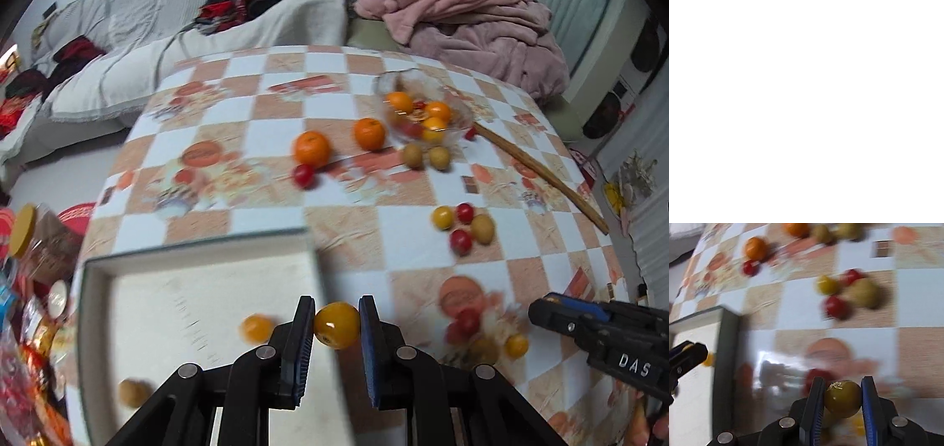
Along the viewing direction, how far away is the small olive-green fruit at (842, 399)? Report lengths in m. ~0.107 metres.
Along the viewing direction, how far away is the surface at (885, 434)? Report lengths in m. ~0.066 metres.
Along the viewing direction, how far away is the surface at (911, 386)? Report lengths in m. ~0.153 metres.
